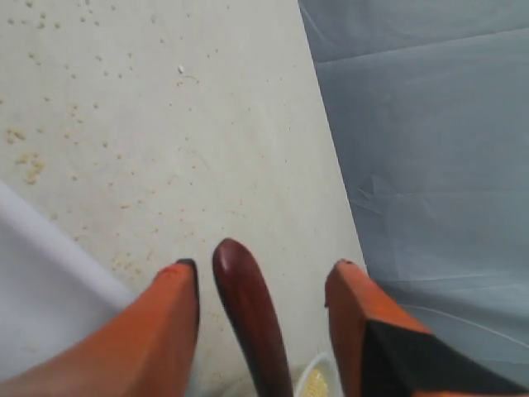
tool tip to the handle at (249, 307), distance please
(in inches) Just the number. 0.7
